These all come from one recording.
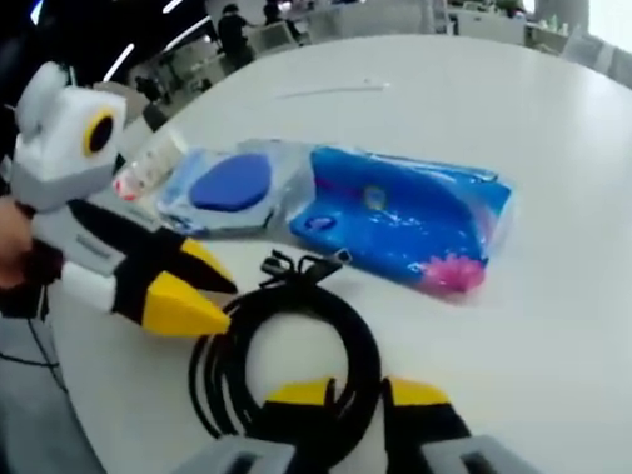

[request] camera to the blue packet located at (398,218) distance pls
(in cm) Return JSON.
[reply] {"result_cm": 16}
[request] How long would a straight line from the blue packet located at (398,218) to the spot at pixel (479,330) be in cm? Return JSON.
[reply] {"result_cm": 9}
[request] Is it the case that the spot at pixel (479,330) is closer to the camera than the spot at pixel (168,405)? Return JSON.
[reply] {"result": true}
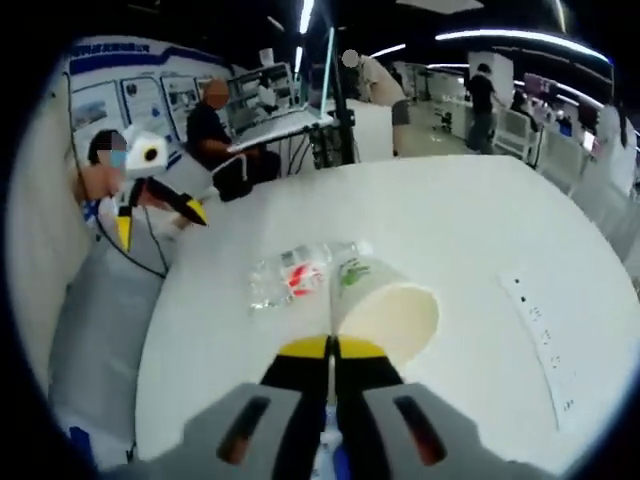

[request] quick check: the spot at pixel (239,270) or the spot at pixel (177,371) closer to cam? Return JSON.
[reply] {"result": "spot at pixel (177,371)"}
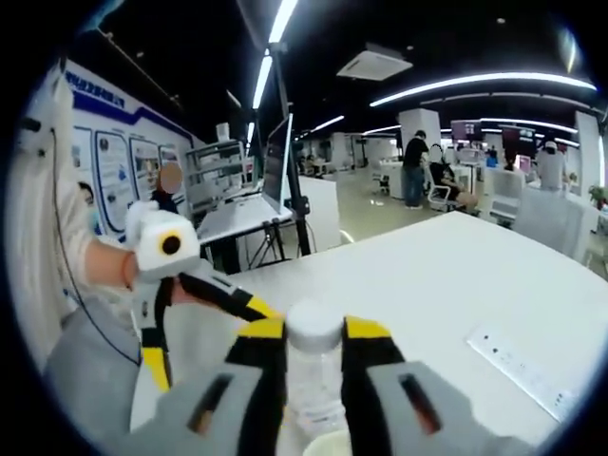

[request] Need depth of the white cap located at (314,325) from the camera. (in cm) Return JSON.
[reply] {"result_cm": 10}
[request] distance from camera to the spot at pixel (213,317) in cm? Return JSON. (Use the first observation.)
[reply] {"result_cm": 13}
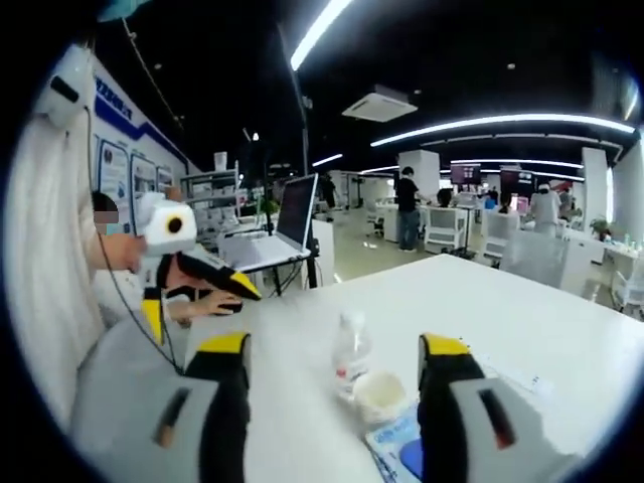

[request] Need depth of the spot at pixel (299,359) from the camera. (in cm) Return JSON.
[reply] {"result_cm": 40}
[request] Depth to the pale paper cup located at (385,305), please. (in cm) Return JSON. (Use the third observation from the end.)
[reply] {"result_cm": 10}
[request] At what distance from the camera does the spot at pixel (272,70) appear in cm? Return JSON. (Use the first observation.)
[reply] {"result_cm": 65}
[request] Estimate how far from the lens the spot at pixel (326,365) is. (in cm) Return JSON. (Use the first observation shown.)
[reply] {"result_cm": 13}
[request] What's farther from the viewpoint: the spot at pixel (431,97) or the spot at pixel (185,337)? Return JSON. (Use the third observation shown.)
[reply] {"result": "spot at pixel (431,97)"}
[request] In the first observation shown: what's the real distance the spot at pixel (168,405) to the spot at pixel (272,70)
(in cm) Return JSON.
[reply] {"result_cm": 79}
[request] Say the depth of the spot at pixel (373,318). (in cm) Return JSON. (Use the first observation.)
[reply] {"result_cm": 14}
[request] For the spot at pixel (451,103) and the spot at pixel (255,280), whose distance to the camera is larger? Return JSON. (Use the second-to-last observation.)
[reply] {"result": "spot at pixel (451,103)"}
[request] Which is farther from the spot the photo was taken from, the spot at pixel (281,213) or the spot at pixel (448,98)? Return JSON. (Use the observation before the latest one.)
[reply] {"result": "spot at pixel (448,98)"}
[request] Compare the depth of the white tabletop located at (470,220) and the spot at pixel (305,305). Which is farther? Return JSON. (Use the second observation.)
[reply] {"result": "white tabletop located at (470,220)"}
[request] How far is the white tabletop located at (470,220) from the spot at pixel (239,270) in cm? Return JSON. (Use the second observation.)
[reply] {"result_cm": 43}
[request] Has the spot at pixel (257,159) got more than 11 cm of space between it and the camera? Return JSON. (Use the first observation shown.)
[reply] {"result": true}
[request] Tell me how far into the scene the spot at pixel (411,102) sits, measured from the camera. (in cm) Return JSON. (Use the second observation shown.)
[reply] {"result_cm": 430}
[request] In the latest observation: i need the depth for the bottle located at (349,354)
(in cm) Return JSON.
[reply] {"result_cm": 26}
